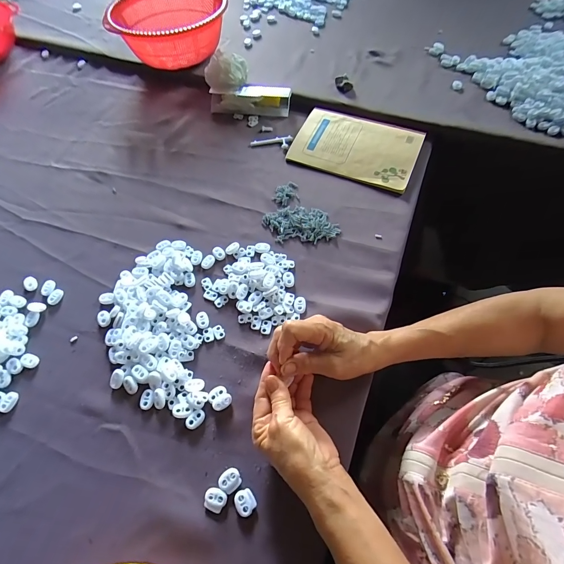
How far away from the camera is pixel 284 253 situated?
0.47 metres

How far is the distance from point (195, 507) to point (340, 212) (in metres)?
0.42

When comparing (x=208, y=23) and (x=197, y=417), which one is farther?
(x=208, y=23)

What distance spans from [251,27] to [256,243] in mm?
643

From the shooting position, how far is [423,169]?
1.843 ft

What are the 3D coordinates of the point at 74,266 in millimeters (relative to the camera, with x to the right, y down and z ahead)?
(-308, -23, 474)

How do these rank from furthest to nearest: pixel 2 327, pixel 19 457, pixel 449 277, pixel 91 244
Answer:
pixel 449 277 → pixel 91 244 → pixel 2 327 → pixel 19 457

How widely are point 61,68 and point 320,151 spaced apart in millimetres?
673

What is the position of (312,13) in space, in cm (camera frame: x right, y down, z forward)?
(7.7, -68.2, 81.3)

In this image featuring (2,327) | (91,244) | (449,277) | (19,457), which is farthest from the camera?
(449,277)

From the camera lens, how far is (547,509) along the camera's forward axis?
205 millimetres

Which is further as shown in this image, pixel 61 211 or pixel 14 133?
pixel 14 133

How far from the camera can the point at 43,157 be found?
601 millimetres

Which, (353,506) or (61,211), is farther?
(61,211)

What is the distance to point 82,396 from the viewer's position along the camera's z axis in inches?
14.97

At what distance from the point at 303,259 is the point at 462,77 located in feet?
1.74

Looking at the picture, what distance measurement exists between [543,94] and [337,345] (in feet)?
2.08

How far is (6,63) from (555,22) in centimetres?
130.7

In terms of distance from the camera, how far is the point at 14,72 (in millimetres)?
759

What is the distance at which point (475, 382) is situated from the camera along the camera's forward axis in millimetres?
396

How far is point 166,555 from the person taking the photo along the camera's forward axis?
30.5 cm

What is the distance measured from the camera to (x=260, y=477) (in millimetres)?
335

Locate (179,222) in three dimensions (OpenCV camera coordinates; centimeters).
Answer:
(-16.4, -9.4, 51.0)
